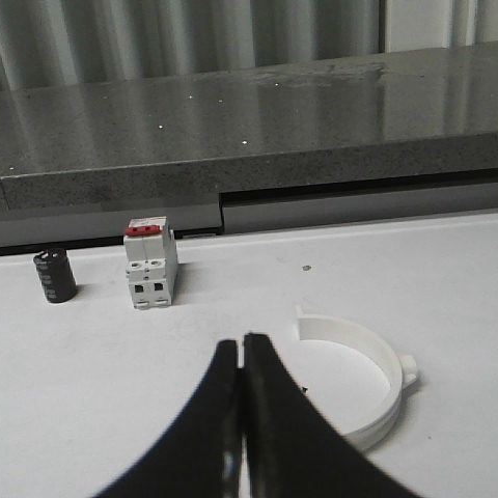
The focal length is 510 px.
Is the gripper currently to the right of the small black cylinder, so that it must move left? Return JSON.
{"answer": true}
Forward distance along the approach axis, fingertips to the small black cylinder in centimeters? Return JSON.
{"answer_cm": 34}
